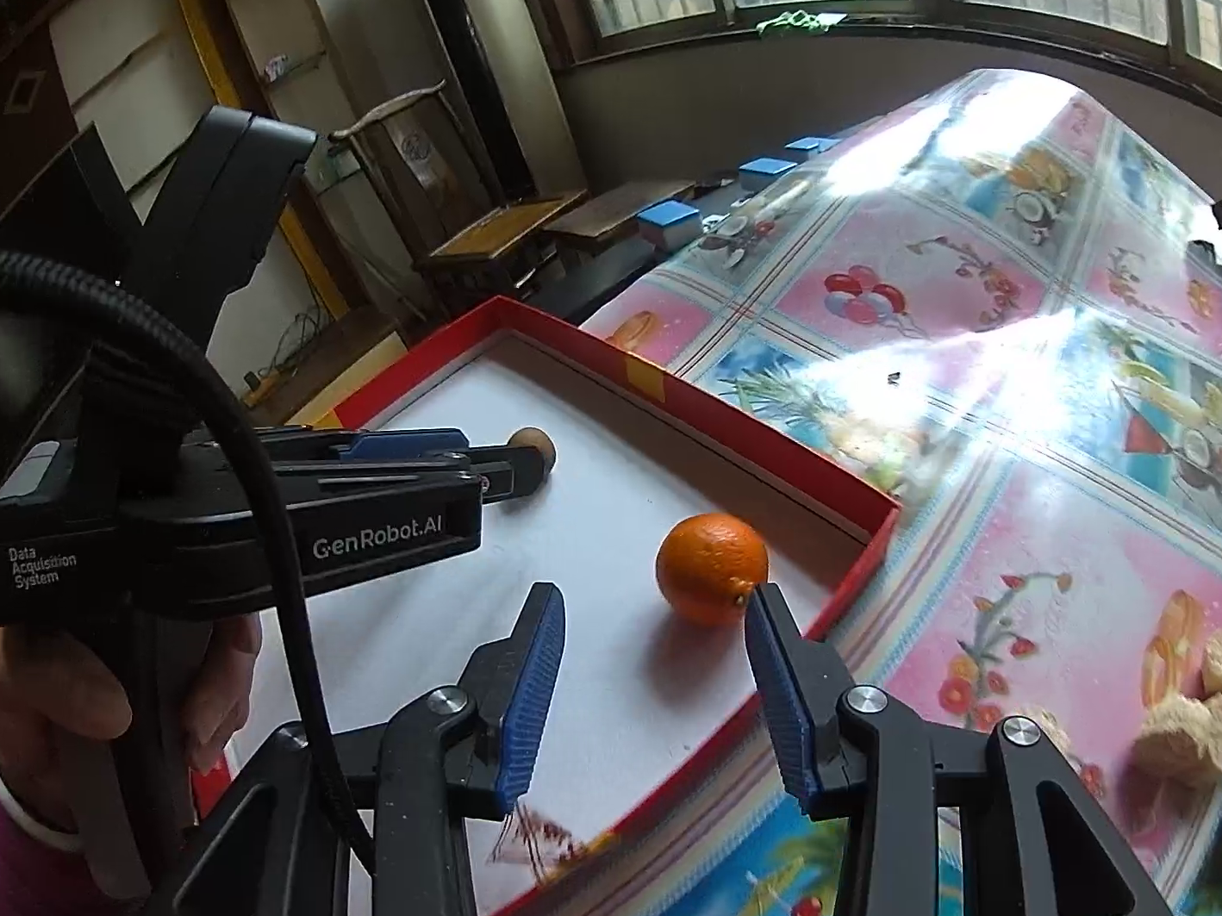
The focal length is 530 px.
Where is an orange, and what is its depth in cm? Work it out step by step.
Pixel: (711, 559)
Edge pixels: (680, 615), (739, 519)
Span in pixels = √((739 − 680)² + (615 − 519)²) = 113 px
Actual span ≈ 3.4 cm
Depth = focal length × actual span ÷ span in pixels = 530 × 3.4 ÷ 113 = 15.9 cm
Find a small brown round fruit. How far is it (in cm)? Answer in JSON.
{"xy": [529, 434], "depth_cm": 21.5}
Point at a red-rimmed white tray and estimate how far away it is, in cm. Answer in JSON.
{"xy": [653, 695], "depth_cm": 15.6}
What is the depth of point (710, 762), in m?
0.14
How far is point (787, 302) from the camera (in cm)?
27.1
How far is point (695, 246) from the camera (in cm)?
30.9
